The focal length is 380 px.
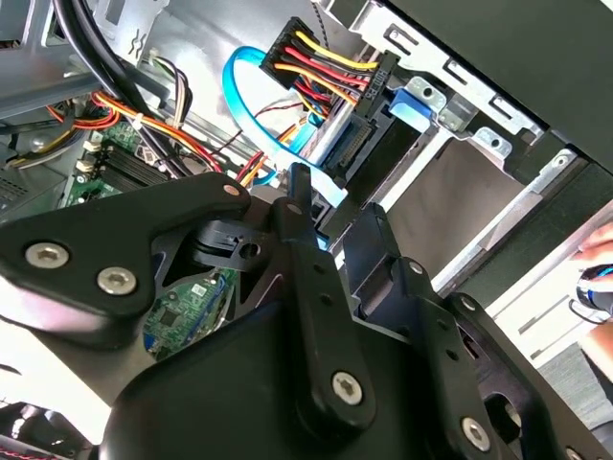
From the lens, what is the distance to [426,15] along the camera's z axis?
0.121 metres

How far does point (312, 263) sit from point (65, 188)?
13.47 inches

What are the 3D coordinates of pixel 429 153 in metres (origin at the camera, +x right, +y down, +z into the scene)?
(0.053, -0.032, 0.162)

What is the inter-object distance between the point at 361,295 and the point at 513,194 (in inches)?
3.29

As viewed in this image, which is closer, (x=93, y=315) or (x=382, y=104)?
(x=93, y=315)

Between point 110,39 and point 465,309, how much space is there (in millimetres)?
253

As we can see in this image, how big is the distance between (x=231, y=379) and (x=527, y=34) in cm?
13.5

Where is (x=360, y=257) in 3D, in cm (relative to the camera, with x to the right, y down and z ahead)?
(2.0, 1.1, 14.0)

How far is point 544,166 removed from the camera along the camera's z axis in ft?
0.480

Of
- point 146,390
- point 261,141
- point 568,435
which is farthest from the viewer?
point 261,141

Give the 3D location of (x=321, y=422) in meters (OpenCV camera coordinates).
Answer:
(0.002, 0.031, 0.060)

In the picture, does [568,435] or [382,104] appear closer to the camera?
[568,435]

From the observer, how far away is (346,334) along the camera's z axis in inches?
2.95

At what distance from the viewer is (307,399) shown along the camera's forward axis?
0.062 meters

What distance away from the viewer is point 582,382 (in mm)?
1596

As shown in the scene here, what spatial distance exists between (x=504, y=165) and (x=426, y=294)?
0.080 m

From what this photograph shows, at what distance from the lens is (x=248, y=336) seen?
74 mm

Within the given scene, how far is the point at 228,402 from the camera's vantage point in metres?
0.061

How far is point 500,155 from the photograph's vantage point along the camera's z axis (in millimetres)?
156

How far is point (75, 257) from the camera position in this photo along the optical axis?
6.8 centimetres

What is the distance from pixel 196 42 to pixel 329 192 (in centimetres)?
20.3

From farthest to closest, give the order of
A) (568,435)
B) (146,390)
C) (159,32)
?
(159,32) > (568,435) > (146,390)

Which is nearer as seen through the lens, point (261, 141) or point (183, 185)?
point (183, 185)
